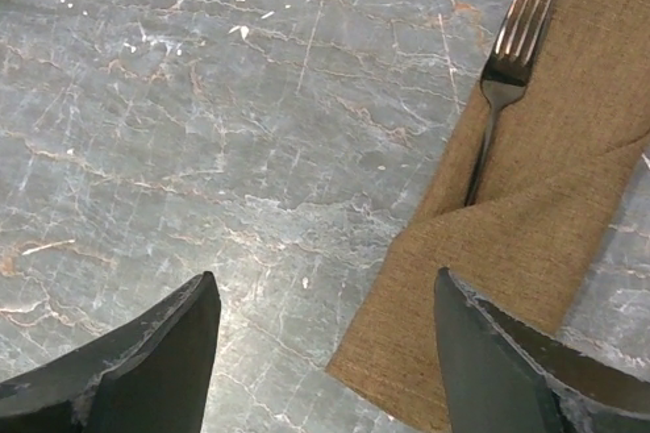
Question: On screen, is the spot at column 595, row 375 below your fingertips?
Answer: Yes.

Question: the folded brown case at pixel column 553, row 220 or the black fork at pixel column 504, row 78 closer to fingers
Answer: The folded brown case.

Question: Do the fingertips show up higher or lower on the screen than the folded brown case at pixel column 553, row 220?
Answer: Lower.

